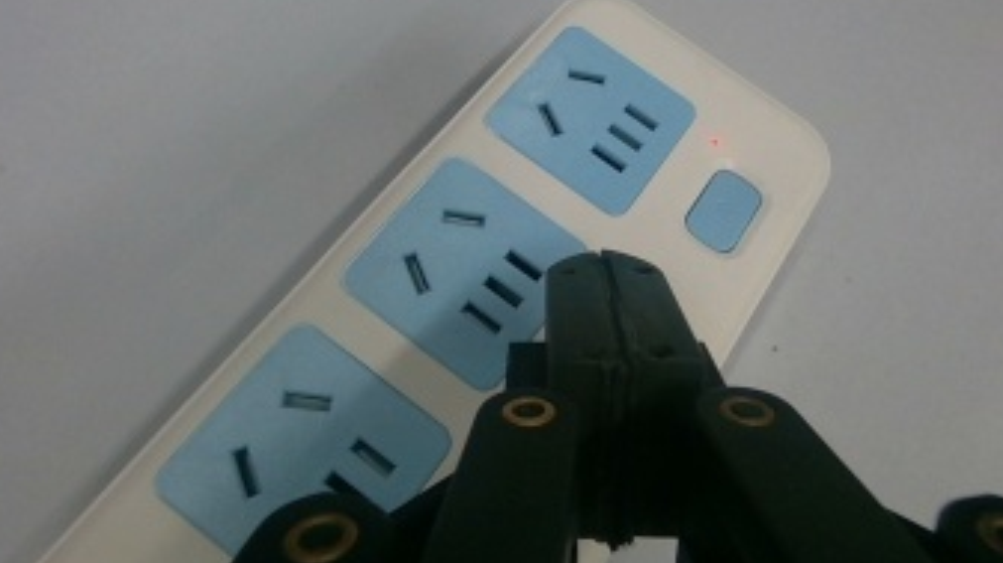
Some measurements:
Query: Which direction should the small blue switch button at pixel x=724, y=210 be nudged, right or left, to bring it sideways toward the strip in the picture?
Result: left
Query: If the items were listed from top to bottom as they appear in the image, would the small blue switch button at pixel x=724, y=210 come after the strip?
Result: no
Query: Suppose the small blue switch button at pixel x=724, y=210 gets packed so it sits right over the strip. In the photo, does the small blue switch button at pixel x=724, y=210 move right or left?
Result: left
